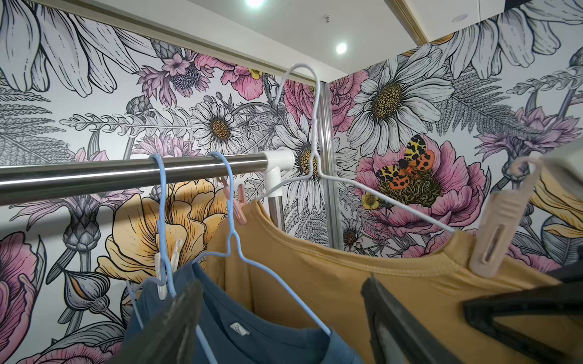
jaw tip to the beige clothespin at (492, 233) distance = 5.6 in.
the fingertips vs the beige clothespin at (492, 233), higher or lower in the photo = Lower.
